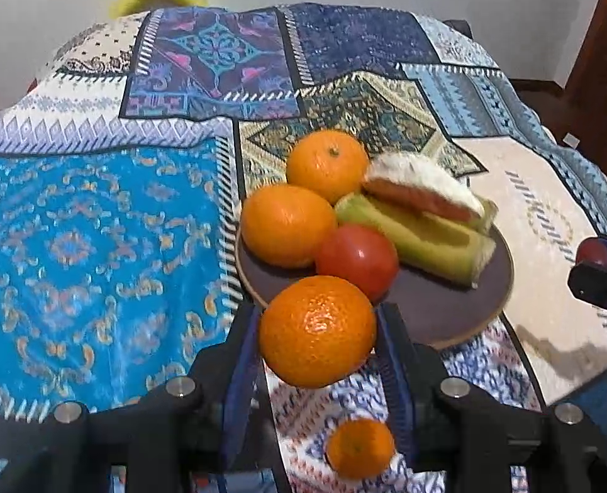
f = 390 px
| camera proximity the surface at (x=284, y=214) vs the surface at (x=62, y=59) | The surface at (x=284, y=214). |
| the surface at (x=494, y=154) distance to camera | 372 millimetres. |
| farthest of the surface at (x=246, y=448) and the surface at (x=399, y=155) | The surface at (x=399, y=155). |
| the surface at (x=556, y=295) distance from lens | 260 millimetres. |
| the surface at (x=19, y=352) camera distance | 183 millimetres. |
